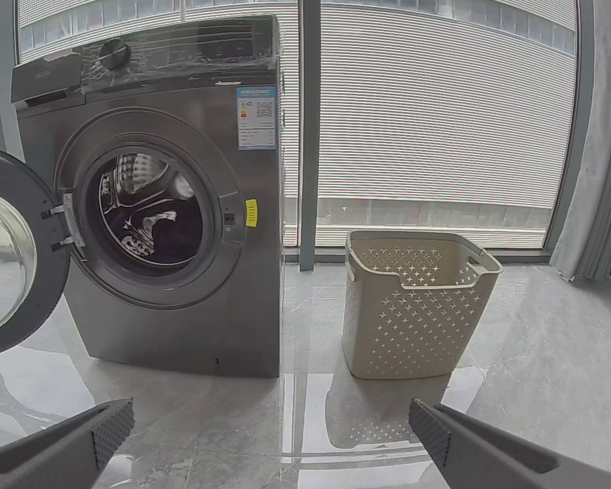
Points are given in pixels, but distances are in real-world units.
point-to-point distance pixel (33, 210)–pixel (196, 294): 40.5 cm
depth at pixel (196, 294): 64.2 cm
nearest pick (pixel (301, 475), pixel (306, 141)): Pixel (301, 475)
